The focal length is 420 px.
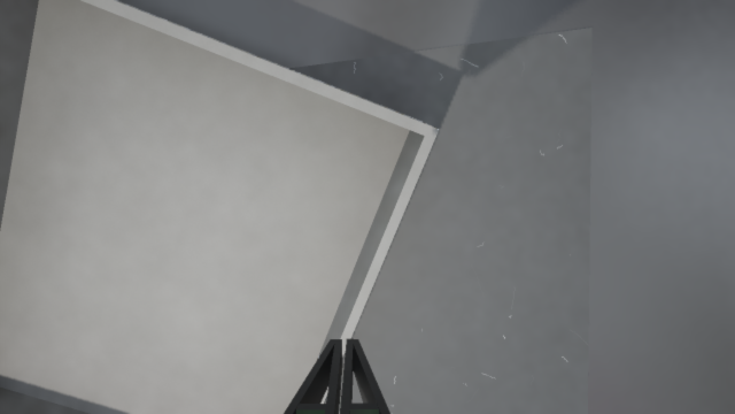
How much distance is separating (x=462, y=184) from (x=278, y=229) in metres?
0.122

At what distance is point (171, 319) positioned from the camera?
28.9 cm

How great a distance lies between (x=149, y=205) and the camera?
0.877ft

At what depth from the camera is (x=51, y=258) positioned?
0.276 meters

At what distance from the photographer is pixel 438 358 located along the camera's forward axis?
11.89 inches

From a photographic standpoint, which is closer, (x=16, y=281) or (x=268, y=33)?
(x=268, y=33)

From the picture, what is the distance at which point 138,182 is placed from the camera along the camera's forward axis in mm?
263

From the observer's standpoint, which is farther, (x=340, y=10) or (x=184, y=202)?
(x=184, y=202)

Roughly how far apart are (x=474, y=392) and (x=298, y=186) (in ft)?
0.654

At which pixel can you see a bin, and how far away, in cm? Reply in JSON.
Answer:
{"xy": [179, 214], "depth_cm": 26.9}

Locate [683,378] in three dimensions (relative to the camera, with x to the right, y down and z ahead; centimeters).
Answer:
(23.4, 12.7, 31.0)

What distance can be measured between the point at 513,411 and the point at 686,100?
0.241 meters

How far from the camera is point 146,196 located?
26.6cm

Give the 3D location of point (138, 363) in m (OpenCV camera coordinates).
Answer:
(-0.163, 0.111, 0.297)

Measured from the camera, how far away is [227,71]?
9.72 inches

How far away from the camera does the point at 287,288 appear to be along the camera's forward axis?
0.283 metres

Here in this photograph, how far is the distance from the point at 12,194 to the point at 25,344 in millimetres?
108
